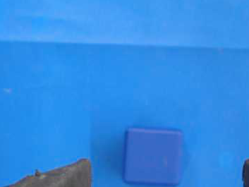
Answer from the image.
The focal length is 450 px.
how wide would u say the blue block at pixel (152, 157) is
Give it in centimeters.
4.0 cm.
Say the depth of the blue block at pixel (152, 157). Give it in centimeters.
31.0 cm.
